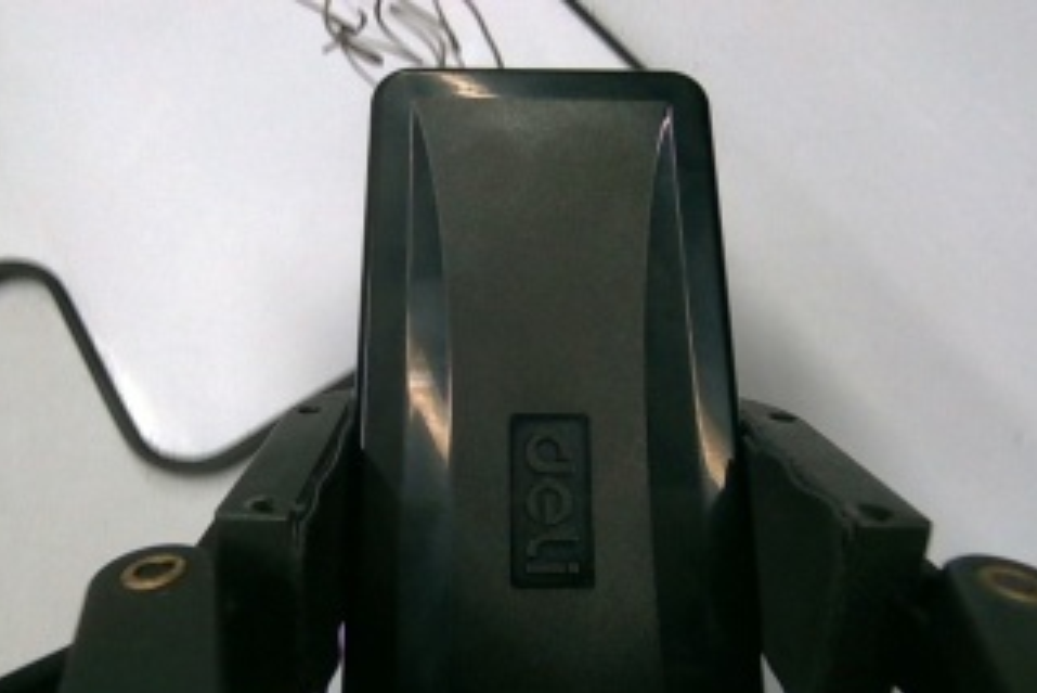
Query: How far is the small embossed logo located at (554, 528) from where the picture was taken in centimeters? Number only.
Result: 7.5
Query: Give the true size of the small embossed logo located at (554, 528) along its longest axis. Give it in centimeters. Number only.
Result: 1.8
